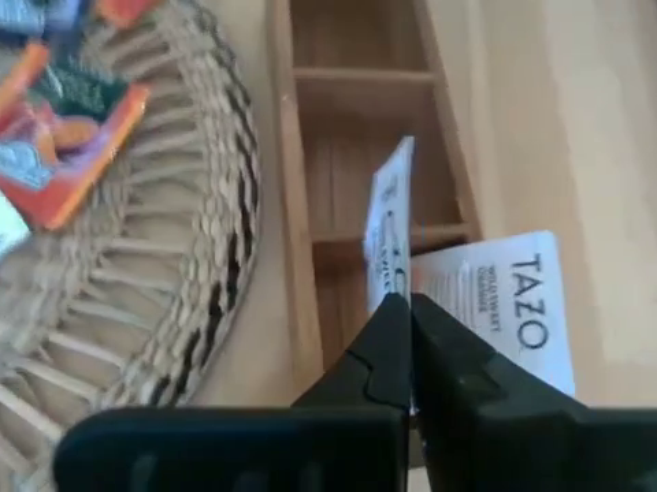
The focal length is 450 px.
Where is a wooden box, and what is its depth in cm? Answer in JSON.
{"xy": [360, 86], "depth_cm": 20.6}
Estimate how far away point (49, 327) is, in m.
0.18
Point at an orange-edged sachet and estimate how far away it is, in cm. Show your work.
Pixel: (47, 131)
Edge pixels: (3, 191), (91, 72)
Span in the image = sqrt((91 - 3)**2 + (191 - 72)**2) = 148 px
Real span ~ 7.0 cm
Depth = focal length * real span / span in the image = 450 * 7.0 / 148 = 21.3 cm
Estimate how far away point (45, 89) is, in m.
0.21
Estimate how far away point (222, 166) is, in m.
0.22
